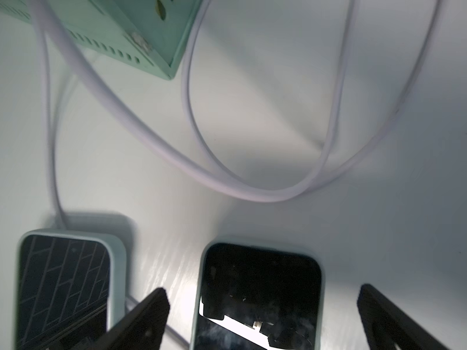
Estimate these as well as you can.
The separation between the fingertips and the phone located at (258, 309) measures 3.5 cm.
